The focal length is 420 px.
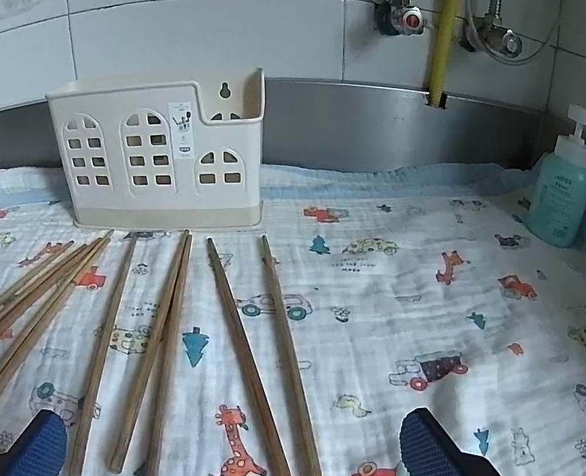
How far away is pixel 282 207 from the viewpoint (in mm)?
432

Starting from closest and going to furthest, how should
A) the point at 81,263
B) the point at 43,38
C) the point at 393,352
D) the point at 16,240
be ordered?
the point at 393,352
the point at 81,263
the point at 16,240
the point at 43,38

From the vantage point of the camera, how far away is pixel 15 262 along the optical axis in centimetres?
32.6

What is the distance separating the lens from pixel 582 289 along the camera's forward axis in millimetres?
345

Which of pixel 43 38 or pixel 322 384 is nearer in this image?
pixel 322 384

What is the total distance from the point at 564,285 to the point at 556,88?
337 millimetres

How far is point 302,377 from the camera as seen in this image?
0.243 metres

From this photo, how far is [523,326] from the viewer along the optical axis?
0.291 meters

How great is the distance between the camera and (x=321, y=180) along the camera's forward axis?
0.501m

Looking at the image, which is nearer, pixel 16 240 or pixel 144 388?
pixel 144 388

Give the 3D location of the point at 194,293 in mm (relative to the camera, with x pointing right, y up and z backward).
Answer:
(-73, -41, -302)

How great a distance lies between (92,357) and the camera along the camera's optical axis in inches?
9.48

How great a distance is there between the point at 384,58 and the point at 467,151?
16.8 cm

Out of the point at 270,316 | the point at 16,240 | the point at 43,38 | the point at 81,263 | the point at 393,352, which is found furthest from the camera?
the point at 43,38

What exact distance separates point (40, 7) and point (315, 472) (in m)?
0.558

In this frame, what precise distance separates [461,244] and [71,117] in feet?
1.251

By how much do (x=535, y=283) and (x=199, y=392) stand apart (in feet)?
1.034

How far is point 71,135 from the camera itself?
1.089 feet

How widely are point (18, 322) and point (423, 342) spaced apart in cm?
30.2

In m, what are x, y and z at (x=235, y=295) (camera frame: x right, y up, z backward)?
(-0.043, -0.043, -0.307)

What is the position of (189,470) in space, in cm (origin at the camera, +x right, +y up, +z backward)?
(-5.0, -11.8, -18.2)

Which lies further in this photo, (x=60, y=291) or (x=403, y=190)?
(x=403, y=190)

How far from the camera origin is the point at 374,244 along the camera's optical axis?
0.370 meters
